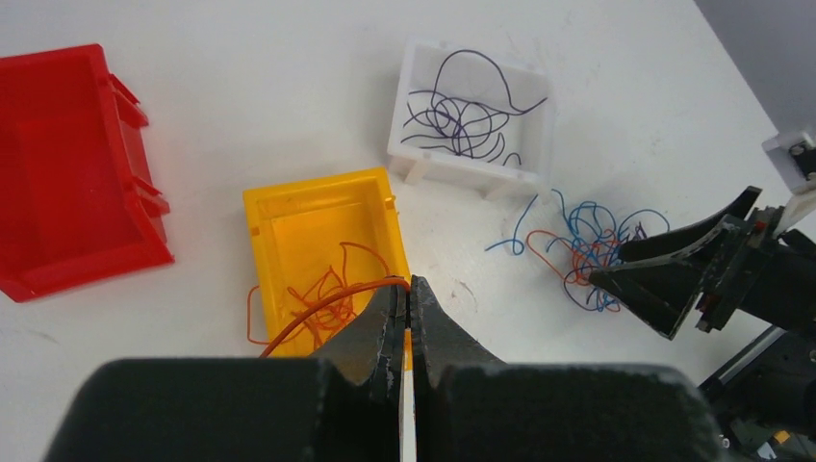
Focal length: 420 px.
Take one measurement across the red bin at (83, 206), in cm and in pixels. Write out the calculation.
Actual size ≈ 18.4 cm
Edge pixels: (55, 50), (89, 281)
Size in the image = √((89 - 55)² + (281 - 50)²) = 233 px
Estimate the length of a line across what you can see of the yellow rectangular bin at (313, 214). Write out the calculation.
Actual size ≈ 11.7 cm
Edge pixels: (256, 264), (401, 239)
Size in the image = √((401 - 256)² + (264 - 239)²) = 147 px
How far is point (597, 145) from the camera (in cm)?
49.4
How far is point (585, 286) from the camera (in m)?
0.461
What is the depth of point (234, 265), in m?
0.395
